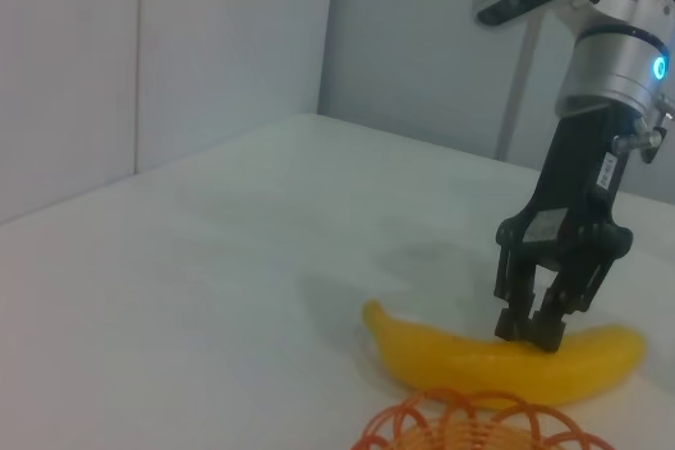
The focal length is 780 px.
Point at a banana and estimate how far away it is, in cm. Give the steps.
Location: (428, 358)
Edges: (378, 344), (633, 370)
Size in the image = √((633 − 378)² + (370 − 344)²) = 256 px
True size ≈ 15.7 cm
Depth = focal length × true size / size in the image = 780 × 15.7 / 256 = 47.8 cm
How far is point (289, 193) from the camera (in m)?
0.718
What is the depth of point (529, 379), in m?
0.447
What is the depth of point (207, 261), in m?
0.567
